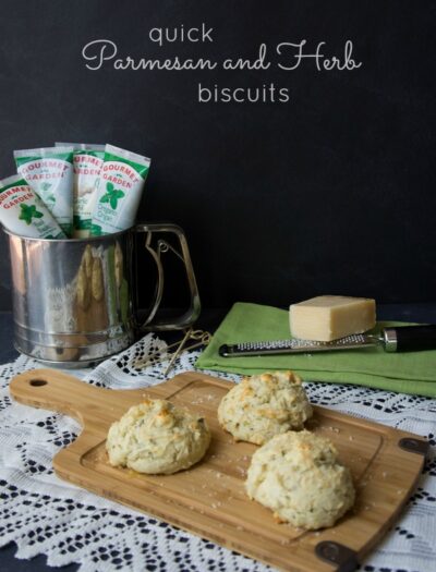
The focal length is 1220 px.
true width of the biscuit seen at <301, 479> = 7.8 cm
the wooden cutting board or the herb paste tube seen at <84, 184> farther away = The herb paste tube
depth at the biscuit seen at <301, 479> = 87.1 cm
